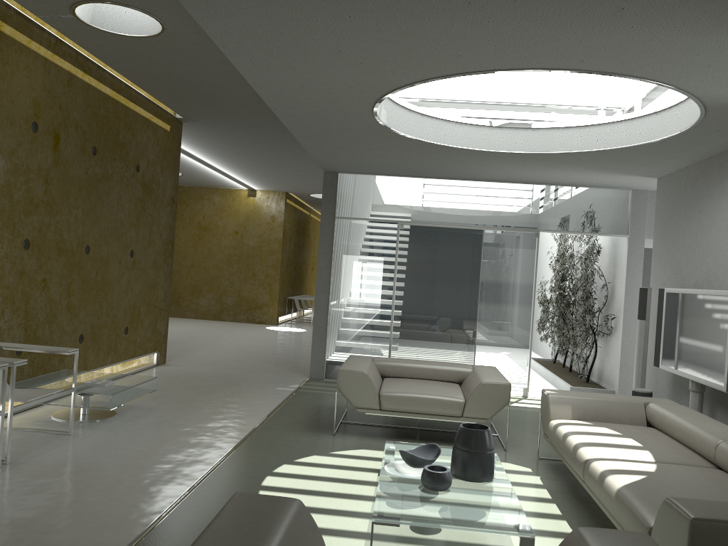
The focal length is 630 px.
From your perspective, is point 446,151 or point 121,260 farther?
point 121,260

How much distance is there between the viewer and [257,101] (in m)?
7.26

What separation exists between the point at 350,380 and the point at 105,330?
3071mm

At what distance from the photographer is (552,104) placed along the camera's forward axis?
17.8ft

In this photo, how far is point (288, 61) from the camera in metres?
3.97

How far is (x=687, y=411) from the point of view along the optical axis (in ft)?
14.7

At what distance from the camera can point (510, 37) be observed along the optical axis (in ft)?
10.9

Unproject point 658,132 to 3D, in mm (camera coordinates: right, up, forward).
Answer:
(2466, 1175, 5276)

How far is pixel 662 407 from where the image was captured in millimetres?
4589

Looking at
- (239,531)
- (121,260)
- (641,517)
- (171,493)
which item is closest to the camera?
(239,531)

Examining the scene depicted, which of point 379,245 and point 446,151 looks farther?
point 379,245

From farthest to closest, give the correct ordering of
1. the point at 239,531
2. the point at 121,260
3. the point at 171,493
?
the point at 121,260
the point at 171,493
the point at 239,531

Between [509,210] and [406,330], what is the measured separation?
6.61 ft

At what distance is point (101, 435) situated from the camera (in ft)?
16.1

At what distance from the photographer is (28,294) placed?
17.8ft

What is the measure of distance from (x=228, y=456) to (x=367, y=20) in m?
3.13

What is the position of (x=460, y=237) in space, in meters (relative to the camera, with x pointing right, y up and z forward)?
(1.23, 0.45, 8.02)

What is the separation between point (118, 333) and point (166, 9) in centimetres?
380

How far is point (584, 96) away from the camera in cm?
515

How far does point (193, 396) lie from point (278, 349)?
433cm

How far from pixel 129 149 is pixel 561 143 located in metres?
4.66

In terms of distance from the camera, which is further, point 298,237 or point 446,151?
point 298,237

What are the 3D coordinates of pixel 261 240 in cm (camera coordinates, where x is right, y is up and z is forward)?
(-251, 80, 1553)
